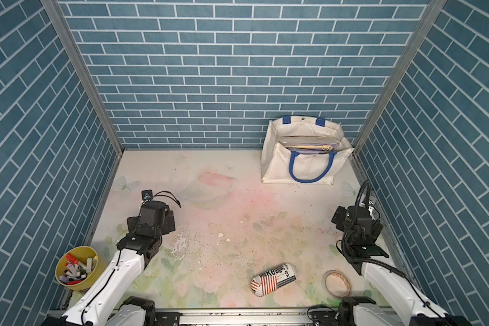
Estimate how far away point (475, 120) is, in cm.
66.9
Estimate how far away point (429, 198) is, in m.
0.815
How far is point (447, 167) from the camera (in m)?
0.749
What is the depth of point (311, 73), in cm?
96.4
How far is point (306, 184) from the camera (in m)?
1.099
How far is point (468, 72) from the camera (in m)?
0.683
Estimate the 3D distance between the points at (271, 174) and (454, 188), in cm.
59.1
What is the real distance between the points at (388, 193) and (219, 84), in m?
0.832
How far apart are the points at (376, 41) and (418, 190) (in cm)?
54.5
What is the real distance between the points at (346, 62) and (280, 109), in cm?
30.0
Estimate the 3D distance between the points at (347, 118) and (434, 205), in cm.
49.8
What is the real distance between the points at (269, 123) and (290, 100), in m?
0.144
